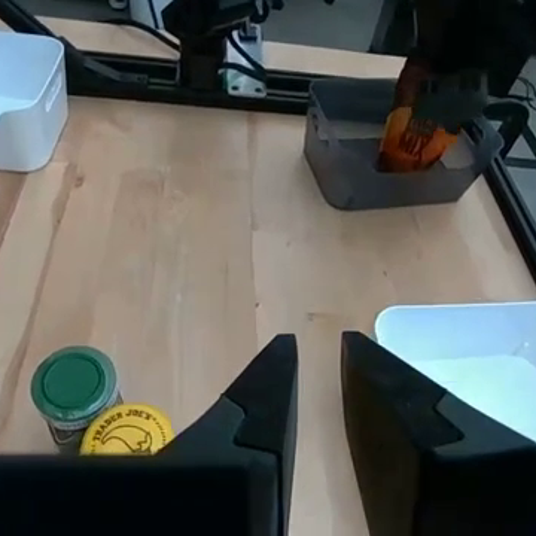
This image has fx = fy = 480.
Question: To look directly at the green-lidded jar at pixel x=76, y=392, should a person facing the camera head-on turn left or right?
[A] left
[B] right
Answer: B

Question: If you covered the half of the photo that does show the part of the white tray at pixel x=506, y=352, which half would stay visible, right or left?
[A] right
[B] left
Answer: B

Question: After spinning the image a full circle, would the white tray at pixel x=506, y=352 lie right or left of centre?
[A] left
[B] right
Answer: B

